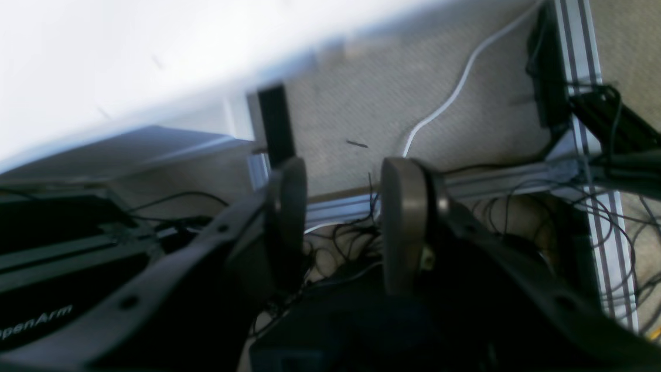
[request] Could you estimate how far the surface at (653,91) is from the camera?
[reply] 24.9 in.
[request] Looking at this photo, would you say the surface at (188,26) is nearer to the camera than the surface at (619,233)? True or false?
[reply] True.
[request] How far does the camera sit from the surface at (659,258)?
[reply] 24.8 in.
